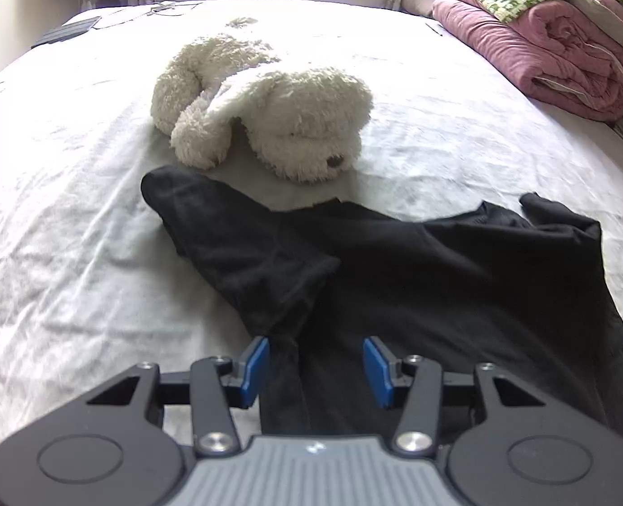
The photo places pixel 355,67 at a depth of 55.0 cm.
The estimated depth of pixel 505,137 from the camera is 46.7 cm.
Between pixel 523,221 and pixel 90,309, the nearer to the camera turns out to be pixel 90,309.
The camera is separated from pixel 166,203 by 25.7 cm.
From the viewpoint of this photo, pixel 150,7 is 87.4 cm away.
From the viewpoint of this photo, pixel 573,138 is 54.5 cm away.
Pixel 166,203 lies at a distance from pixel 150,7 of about 115.2 cm.
